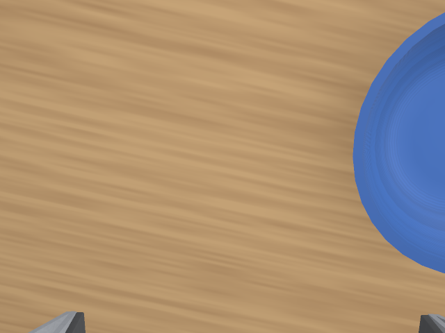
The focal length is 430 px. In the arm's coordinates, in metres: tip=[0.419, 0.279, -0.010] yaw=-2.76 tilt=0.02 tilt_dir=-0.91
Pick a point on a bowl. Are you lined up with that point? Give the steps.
Bowl: at (441, 144)
Going straight down, the gripper lands at: (242, 258)
Gap right in the image ≈ 0.071 m
Gap up in the image ≈ 0.047 m
Image right, in the arm's axes = (cos(yaw), sin(yaw)) = (cos(-2.76), sin(-2.76)) = (-0.928, -0.372)
Image up, in the arm's axes = (-sin(yaw), cos(yaw)) = (0.372, -0.928)
Move = gap right * image right + gap up * image up = 0.071 * (-0.928, -0.372) + 0.047 * (0.372, -0.928) = (-0.048, -0.070) m
New position = tip + move = (0.419, 0.279) + (-0.048, -0.070) = (0.371, 0.209) m
Length of the move = sqrt((-0.048)^2 + (-0.070)^2) = 0.085 m
Lined up (within 0.02 m)? 0.085 >= 0.02, so no
